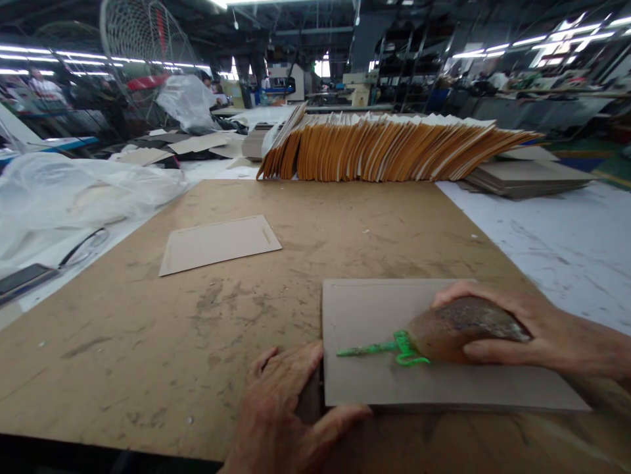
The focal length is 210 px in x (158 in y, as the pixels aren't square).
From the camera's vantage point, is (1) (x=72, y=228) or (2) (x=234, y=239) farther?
(1) (x=72, y=228)

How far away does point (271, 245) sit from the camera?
402 mm

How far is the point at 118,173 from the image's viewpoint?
45.6 centimetres

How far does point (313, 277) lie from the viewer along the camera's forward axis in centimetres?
34.4

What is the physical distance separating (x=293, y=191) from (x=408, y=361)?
1.826ft

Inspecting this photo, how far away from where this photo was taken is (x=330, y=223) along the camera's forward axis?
46.7 centimetres

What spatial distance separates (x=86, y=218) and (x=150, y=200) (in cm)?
15.9

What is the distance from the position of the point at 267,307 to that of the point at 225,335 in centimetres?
6.7

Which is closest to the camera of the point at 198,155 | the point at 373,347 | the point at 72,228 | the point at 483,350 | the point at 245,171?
the point at 483,350

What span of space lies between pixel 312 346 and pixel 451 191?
62.9 centimetres

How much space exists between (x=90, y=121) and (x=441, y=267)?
19.346 ft

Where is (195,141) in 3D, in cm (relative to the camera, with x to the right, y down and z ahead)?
(-56.1, -58.7, 91.5)

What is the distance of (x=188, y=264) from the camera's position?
0.360 m

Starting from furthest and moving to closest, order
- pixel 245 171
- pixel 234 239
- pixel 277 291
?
pixel 245 171 → pixel 234 239 → pixel 277 291

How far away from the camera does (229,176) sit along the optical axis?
2.327ft

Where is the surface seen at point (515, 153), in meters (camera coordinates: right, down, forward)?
(0.635, -0.356, 0.679)

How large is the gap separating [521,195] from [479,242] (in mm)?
294

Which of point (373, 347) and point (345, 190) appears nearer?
point (373, 347)

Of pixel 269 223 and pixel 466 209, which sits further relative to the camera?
pixel 466 209

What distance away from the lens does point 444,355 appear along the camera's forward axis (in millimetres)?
180

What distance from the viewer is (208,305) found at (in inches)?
11.83

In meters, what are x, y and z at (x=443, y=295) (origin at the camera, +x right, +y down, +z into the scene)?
(0.122, 0.074, 0.205)

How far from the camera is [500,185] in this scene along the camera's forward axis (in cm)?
52.3
